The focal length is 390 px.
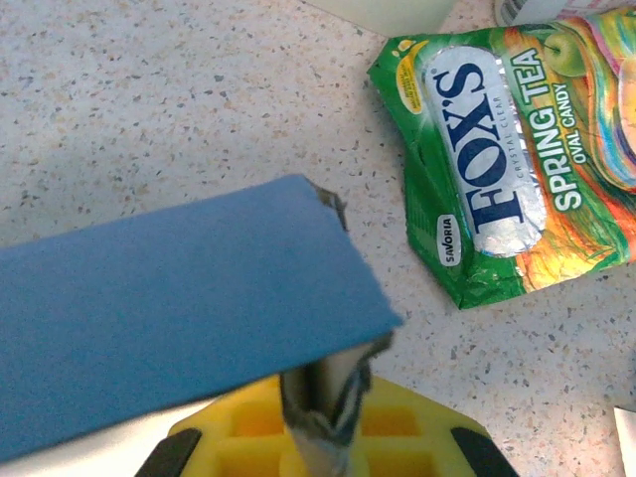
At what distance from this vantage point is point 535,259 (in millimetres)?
160

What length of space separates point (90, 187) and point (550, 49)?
206mm

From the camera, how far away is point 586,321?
0.583 feet

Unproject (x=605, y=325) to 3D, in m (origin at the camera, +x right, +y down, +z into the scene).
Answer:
(0.133, 0.039, 0.179)

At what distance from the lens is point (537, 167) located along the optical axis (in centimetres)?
16.2

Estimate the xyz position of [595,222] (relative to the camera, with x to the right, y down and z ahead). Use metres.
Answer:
(0.113, -0.008, 0.157)

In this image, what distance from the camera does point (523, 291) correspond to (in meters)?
0.17

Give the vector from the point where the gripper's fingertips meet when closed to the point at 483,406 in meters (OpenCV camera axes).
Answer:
(0.067, 0.034, 0.069)

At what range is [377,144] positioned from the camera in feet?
0.61

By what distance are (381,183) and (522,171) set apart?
2.35 inches

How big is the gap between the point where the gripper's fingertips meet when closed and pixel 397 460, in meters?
0.04

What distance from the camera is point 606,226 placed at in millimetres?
157

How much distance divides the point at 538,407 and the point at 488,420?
0.02m

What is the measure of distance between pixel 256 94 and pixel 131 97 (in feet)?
0.19

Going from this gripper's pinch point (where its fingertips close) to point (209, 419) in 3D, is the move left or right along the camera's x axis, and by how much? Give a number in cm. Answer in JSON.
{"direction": "left", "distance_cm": 2.0}

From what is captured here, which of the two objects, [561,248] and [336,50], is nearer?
[561,248]

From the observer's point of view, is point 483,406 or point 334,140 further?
point 334,140

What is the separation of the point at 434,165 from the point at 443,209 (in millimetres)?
20

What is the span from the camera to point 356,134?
187mm

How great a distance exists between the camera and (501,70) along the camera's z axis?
16.9cm

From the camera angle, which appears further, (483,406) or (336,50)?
(336,50)

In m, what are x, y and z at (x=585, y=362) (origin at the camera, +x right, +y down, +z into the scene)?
(0.120, 0.054, 0.173)

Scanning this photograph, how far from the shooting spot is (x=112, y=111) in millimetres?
174

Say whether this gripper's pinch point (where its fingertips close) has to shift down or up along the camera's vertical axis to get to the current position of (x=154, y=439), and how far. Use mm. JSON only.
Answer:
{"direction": "down", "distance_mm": 39}

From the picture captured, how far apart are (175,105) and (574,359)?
215mm
